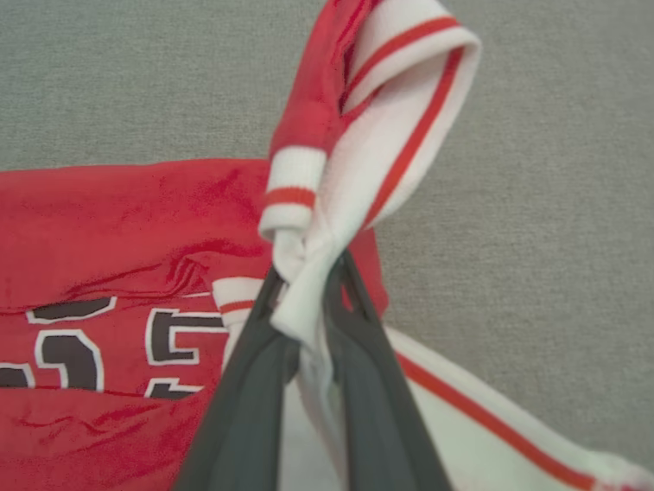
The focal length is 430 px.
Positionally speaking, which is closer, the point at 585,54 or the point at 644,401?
the point at 644,401

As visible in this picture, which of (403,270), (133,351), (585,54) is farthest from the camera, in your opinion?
(585,54)

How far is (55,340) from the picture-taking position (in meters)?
0.16

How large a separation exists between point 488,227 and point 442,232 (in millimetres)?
22

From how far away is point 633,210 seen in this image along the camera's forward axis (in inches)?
8.19

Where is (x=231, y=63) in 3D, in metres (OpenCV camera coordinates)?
(-0.054, -0.102, 0.230)

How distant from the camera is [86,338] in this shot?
16.4cm

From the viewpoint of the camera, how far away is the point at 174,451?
15.5 cm

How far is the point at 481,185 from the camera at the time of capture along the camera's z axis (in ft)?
0.68

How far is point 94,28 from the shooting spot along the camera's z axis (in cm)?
24.1

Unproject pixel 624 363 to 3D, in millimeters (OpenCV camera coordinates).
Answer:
(128, 51, 183)

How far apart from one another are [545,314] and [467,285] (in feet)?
0.12

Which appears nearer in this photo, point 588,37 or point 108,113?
point 108,113

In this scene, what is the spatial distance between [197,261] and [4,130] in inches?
5.34

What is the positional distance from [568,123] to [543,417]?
0.15 m

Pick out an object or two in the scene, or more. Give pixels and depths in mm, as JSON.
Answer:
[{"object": "garment", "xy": [23, 254], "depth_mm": 174}]

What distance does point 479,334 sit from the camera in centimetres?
18.4

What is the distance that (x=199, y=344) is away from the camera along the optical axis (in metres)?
0.17
